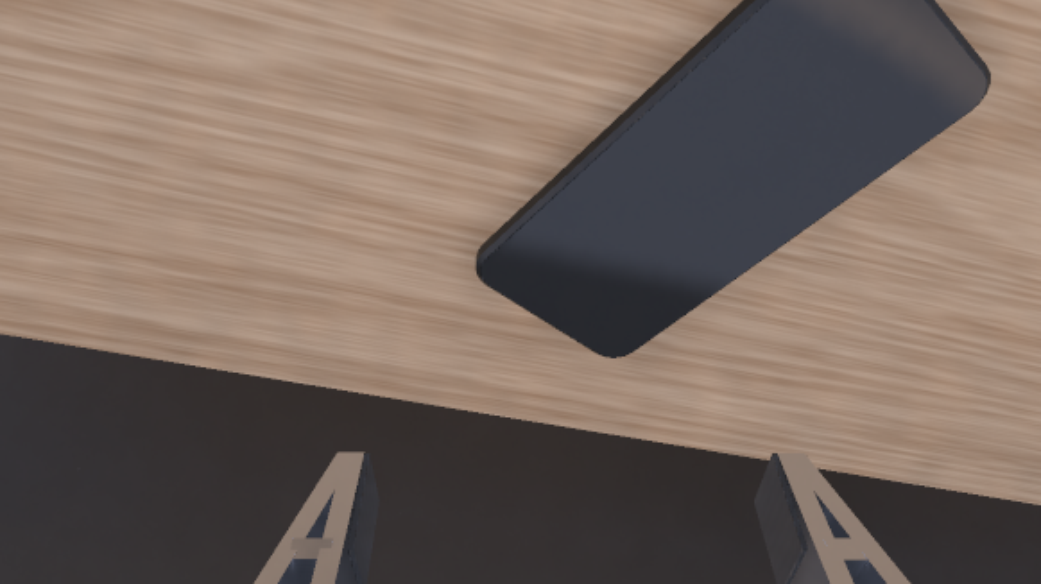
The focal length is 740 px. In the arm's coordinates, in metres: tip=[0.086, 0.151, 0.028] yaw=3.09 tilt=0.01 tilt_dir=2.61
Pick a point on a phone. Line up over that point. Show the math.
Phone: pixel (739, 147)
Where the gripper would land: (541, 115)
Error right in the picture ≈ 0.059 m
Error up in the picture ≈ -0.006 m
Picture right, in the arm's axes = (cos(yaw), sin(yaw)) = (cos(3.09), sin(3.09)) = (-0.999, 0.052)
Picture up, in the arm's axes = (-sin(yaw), cos(yaw)) = (-0.052, -0.999)
Move = error right × picture right + error up × picture up = 0.059 × (-0.999, 0.052) + (-0.006) × (-0.052, -0.999) = (-0.059, 0.009) m
Target = tip + move = (0.086, 0.151) + (-0.059, 0.009) = (0.027, 0.160) m
Length of the move = √((-0.059)² + 0.009²) = 0.060 m
Lined up before moving (within 0.02 m)? 0.060 ≥ 0.02, so no
